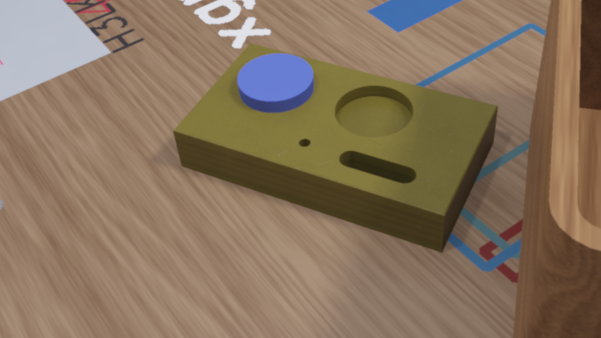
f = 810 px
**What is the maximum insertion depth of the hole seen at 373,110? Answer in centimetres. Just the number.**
0.6

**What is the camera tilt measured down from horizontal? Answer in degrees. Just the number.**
45

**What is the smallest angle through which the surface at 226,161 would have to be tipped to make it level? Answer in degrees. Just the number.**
90

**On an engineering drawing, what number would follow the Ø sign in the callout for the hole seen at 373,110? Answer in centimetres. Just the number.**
3.1

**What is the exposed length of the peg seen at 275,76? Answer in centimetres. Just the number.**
0.6

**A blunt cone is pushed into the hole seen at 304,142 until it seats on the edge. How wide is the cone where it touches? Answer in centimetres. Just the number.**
0.4

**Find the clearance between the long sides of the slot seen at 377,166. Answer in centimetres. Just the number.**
0.9

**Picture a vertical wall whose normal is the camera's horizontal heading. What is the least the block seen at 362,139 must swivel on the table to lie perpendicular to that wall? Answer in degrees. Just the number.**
59

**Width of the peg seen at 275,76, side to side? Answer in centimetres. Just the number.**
3.1

